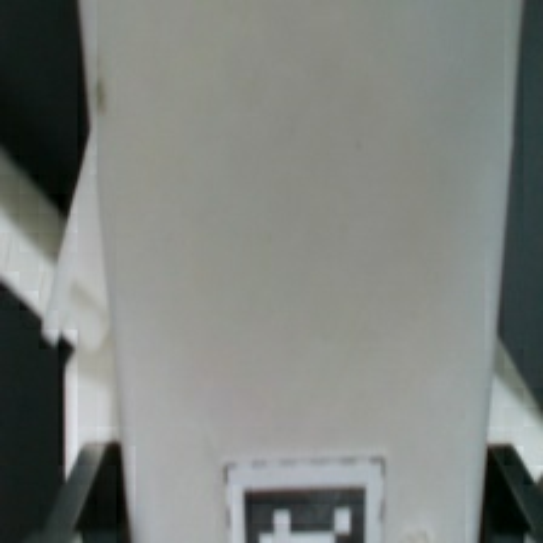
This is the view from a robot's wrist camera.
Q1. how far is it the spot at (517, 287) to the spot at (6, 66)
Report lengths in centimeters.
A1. 31.1

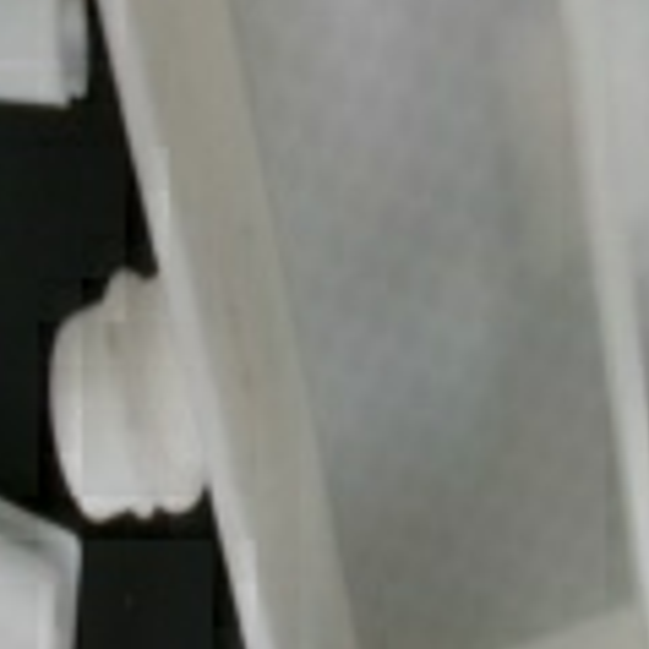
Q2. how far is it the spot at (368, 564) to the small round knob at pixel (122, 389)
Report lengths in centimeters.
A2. 5.8

